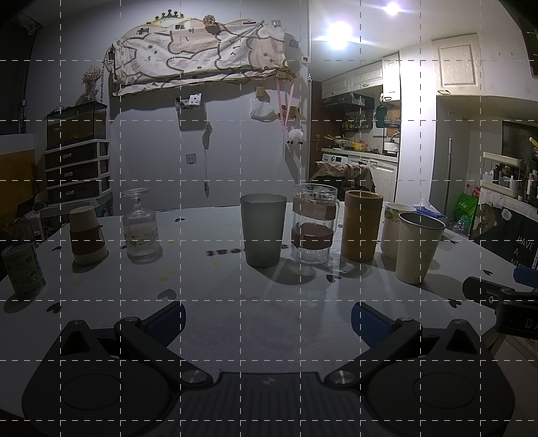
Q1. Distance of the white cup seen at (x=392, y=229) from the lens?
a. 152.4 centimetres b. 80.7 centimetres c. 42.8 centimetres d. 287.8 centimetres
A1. c. 42.8 centimetres

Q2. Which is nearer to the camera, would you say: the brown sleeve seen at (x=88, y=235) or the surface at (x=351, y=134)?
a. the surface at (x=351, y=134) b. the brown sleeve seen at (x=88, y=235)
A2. b. the brown sleeve seen at (x=88, y=235)

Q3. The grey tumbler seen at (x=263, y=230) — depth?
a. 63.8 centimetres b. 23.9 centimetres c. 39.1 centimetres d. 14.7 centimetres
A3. c. 39.1 centimetres

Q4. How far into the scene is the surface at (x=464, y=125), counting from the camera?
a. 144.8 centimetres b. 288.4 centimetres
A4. a. 144.8 centimetres

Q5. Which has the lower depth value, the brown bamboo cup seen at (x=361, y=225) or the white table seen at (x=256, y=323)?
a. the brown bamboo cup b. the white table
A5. b. the white table

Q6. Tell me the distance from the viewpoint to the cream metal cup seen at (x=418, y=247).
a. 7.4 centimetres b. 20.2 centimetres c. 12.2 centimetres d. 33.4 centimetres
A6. d. 33.4 centimetres

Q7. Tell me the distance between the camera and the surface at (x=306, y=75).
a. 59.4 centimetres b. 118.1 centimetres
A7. b. 118.1 centimetres

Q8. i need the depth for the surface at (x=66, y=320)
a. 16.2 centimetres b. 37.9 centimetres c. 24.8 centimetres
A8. c. 24.8 centimetres

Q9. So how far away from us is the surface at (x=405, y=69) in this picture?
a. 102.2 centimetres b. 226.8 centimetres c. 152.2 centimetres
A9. c. 152.2 centimetres

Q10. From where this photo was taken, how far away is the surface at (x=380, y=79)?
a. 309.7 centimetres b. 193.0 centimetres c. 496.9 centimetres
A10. b. 193.0 centimetres

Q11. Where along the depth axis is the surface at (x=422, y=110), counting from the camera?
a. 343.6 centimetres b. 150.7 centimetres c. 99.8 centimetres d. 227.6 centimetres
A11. b. 150.7 centimetres

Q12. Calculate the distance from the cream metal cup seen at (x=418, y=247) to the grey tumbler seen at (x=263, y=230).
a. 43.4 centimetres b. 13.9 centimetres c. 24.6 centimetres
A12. c. 24.6 centimetres

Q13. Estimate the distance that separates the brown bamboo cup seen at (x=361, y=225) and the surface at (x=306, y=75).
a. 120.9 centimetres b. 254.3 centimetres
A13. a. 120.9 centimetres

